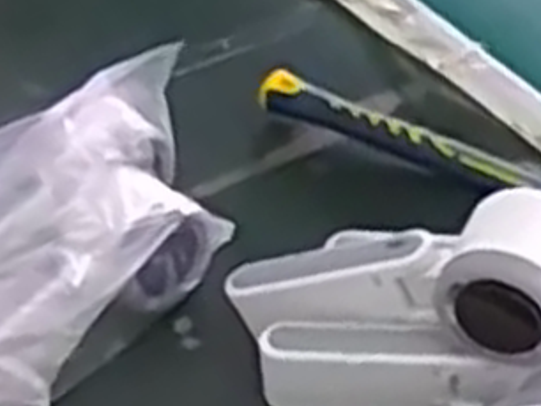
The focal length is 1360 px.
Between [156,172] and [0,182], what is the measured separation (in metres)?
0.079

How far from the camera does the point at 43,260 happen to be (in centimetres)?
61.6

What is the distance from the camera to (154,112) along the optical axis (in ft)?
2.263

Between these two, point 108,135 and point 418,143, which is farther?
point 418,143

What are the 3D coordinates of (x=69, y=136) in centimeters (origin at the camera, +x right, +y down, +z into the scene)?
(-9.6, -3.2, 65.6)

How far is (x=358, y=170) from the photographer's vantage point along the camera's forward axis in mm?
748

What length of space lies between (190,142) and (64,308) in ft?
0.835

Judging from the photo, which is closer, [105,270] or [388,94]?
[105,270]

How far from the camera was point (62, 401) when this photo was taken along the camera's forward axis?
2.094 feet

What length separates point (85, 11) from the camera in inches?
34.39

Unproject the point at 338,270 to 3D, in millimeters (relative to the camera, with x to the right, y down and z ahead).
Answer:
(30, 30, 606)

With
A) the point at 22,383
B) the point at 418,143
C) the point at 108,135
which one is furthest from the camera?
the point at 418,143

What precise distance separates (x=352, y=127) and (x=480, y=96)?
8.5cm

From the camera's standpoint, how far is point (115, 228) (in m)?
0.619

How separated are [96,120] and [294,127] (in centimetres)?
14.8

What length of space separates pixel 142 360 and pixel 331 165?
0.553 ft

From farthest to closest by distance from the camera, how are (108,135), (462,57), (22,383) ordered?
(462,57)
(108,135)
(22,383)

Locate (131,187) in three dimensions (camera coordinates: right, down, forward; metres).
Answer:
(-0.066, -0.007, 0.645)

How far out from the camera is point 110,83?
26.26 inches

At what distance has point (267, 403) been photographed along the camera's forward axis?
624mm

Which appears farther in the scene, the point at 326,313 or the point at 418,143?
the point at 418,143

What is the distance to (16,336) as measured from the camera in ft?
1.957

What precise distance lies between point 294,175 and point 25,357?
0.719ft
